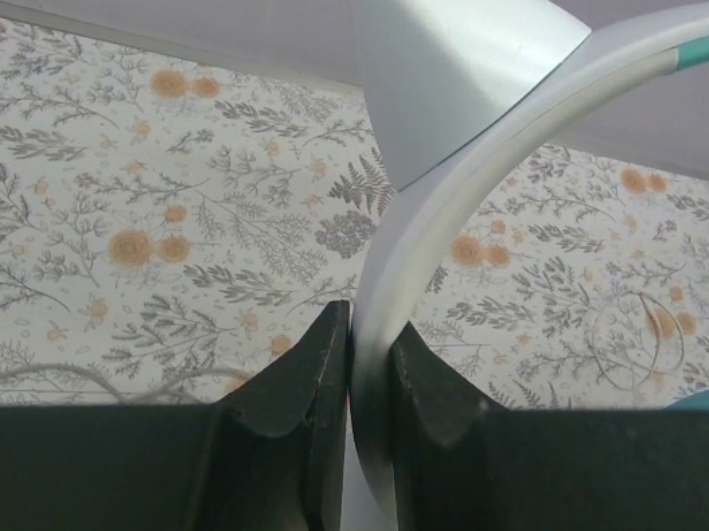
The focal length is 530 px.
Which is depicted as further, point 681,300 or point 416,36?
point 681,300

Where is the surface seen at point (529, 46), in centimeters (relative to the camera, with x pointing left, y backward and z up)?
(-3.2, -9.5, 4.0)

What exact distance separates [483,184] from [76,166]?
0.543m

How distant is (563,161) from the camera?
692 millimetres

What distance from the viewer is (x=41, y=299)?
48.8 centimetres

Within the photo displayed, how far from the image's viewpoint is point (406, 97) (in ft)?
0.343

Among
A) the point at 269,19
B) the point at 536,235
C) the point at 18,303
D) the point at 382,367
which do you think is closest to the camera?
the point at 382,367

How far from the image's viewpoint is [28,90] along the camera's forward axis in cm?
55.6

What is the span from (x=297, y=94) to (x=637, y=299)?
486mm

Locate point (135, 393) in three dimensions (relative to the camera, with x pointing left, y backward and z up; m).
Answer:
(0.196, -0.477, -0.114)

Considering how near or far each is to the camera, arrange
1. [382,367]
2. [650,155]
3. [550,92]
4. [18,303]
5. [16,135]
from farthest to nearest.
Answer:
1. [650,155]
2. [16,135]
3. [18,303]
4. [382,367]
5. [550,92]

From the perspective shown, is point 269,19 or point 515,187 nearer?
point 269,19

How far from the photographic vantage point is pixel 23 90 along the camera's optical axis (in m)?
0.554

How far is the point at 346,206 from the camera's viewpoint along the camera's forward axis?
0.594 meters

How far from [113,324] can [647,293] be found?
611 millimetres

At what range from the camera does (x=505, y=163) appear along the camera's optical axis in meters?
0.098

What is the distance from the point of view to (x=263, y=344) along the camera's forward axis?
518 mm

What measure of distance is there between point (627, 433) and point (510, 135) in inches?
2.85

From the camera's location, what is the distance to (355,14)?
0.112 m

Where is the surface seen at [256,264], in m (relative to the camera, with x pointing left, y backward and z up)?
(0.100, -0.546, 0.002)

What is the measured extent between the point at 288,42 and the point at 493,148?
1.938ft

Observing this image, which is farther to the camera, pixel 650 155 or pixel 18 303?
pixel 650 155

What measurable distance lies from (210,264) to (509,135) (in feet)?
1.552
